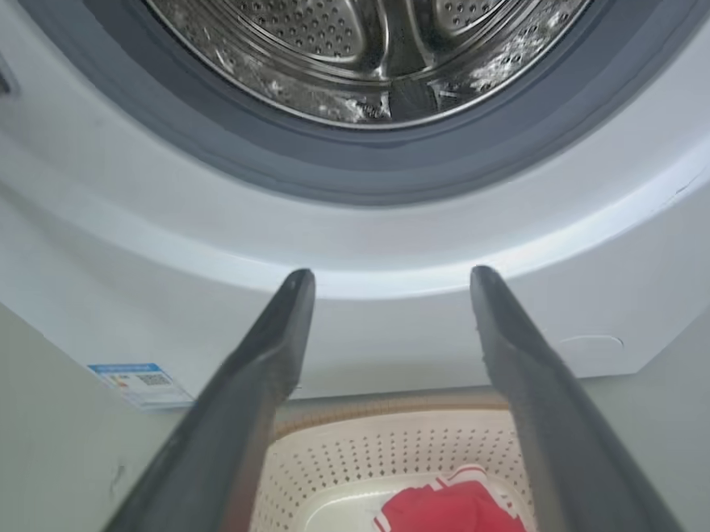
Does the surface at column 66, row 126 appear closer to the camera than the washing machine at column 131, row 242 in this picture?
yes
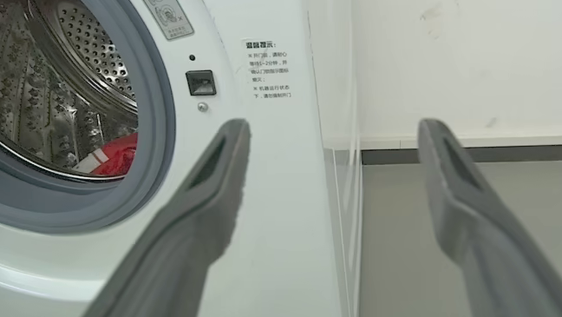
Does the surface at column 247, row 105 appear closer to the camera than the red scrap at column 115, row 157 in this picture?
yes
